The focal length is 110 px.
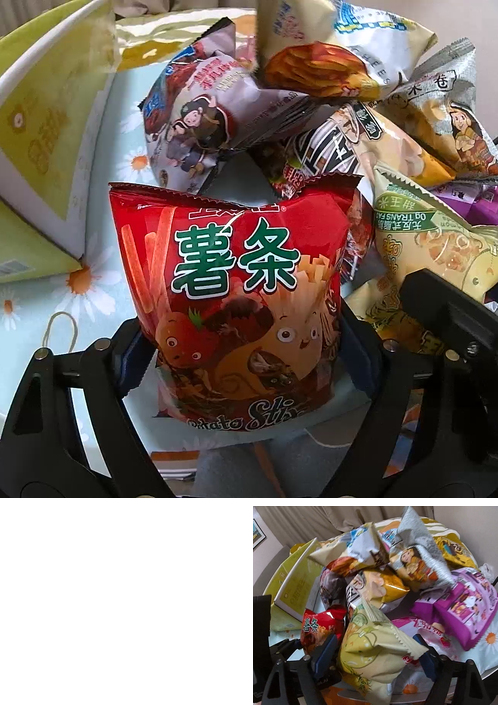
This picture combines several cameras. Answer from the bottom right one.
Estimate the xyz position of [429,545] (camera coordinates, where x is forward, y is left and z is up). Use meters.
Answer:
(0.106, -0.067, 0.075)

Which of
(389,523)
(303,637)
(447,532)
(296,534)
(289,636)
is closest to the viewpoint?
(303,637)

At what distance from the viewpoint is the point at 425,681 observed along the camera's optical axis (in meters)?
0.114

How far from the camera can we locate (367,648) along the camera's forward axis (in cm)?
7.9

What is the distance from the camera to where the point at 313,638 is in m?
0.142

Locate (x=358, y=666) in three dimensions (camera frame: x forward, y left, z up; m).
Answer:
(0.086, 0.015, -0.055)

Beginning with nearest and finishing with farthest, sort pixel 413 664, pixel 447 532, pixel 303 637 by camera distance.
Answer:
pixel 413 664
pixel 303 637
pixel 447 532

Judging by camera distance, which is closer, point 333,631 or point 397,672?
point 397,672

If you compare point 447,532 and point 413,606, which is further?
point 447,532

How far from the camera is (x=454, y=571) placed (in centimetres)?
10.9

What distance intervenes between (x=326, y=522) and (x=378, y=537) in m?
1.465

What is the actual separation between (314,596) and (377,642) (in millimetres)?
286

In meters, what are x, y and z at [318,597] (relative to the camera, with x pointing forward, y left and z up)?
(0.295, 0.175, 0.023)

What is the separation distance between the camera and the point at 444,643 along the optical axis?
10.8cm

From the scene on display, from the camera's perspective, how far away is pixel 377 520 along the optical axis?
1.048m

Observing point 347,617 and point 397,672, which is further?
point 347,617

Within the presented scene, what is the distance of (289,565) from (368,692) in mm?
571

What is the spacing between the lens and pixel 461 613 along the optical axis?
70 millimetres

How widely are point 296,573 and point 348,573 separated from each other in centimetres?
16.7

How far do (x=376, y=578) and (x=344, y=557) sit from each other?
2.51 inches

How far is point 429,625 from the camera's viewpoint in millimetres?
127

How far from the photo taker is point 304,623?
0.496ft

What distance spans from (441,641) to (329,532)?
1.664 m
